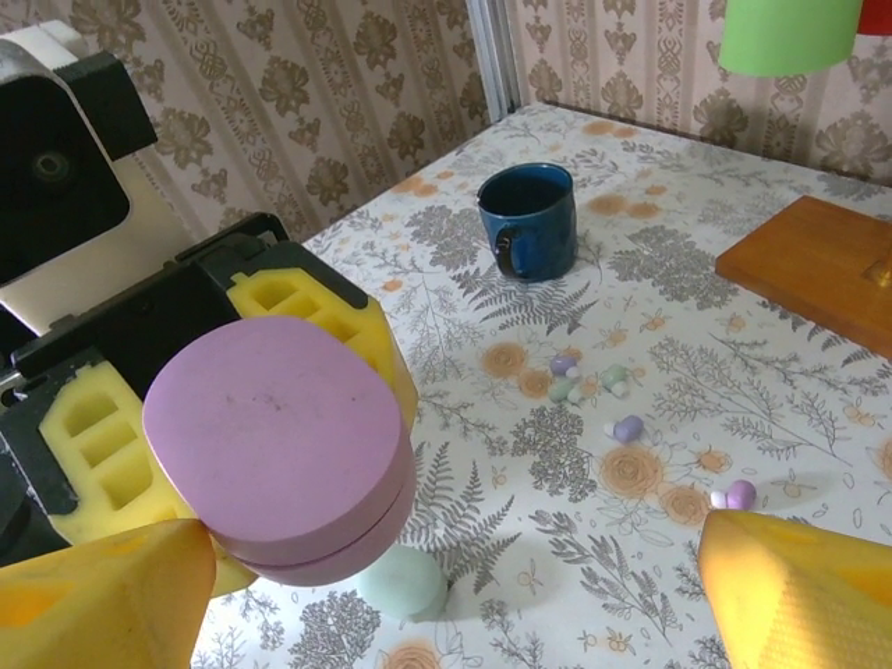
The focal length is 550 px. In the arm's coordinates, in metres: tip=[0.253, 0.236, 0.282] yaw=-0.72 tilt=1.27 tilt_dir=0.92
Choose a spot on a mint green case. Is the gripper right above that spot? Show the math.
Mint green case: pixel (402, 583)
Going straight down, the gripper lands: below the picture
Offset right in the picture ≈ -0.090 m
Offset up in the picture ≈ 0.099 m
Picture right, in the arm's axes = (cos(yaw), sin(yaw)) = (cos(-0.72), sin(-0.72)) = (0.752, -0.659)
Picture up, in the arm's axes = (-sin(yaw), cos(yaw)) = (0.659, 0.752)
Move = offset right * picture right + offset up * picture up = -0.090 * (0.752, -0.659) + 0.099 * (0.659, 0.752) = (-0.002, 0.134) m
New position = tip + move = (0.253, 0.236) + (-0.002, 0.134) = (0.251, 0.370) m
Distance to move = sqrt((-0.002)^2 + 0.134^2) = 0.134 m
Lined up (within 0.02 m)? 0.134 >= 0.02, so no
